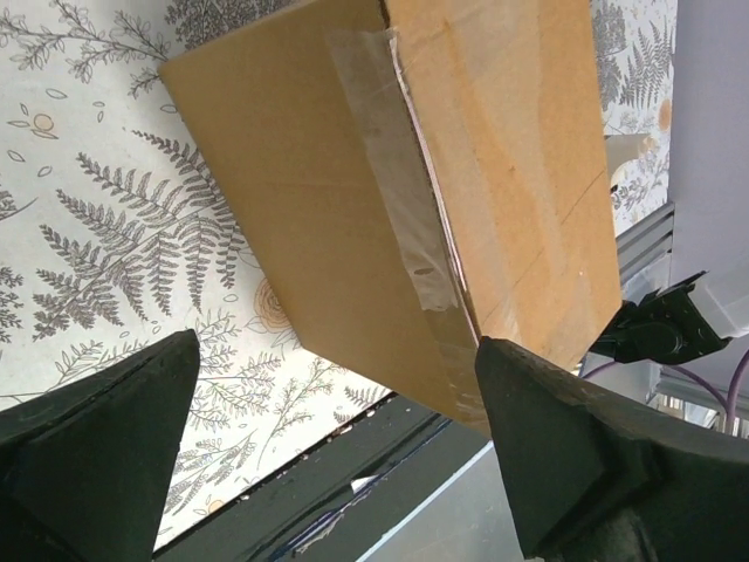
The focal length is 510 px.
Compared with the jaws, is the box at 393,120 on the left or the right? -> Right.
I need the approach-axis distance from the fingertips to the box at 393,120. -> Approx. 0.056 m.
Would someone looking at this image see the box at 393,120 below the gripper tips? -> No.
